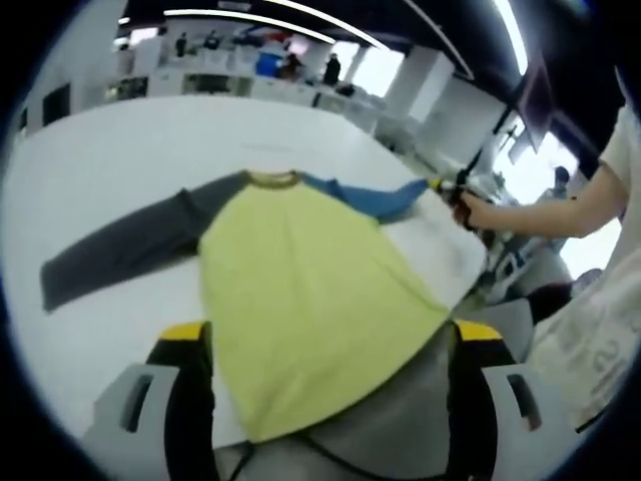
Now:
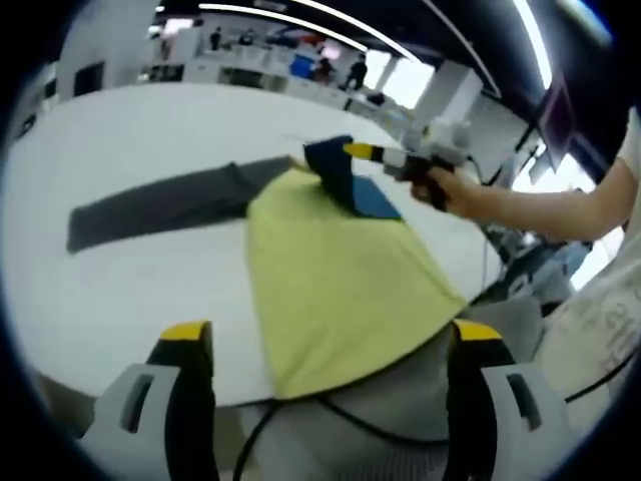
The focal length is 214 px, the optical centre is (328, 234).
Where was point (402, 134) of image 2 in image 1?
[374, 125]
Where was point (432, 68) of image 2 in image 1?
[401, 55]
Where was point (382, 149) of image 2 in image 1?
moved
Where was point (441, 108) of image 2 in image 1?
[412, 94]
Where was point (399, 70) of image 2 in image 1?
[368, 59]
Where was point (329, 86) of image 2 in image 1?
[296, 82]
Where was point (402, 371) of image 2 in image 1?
[383, 396]
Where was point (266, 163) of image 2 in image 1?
[221, 184]
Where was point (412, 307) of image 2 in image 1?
[390, 326]
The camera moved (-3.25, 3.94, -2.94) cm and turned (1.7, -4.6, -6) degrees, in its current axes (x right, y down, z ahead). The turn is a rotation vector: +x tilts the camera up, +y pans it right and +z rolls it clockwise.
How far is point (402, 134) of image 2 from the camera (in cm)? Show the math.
Same point in image 1: (374, 125)
Lens distortion: too large to triangulate
Depth ≈ 237.4 cm
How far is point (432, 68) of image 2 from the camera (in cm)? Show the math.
Same point in image 1: (401, 55)
Lens distortion: too large to triangulate
Depth ≈ 395.1 cm
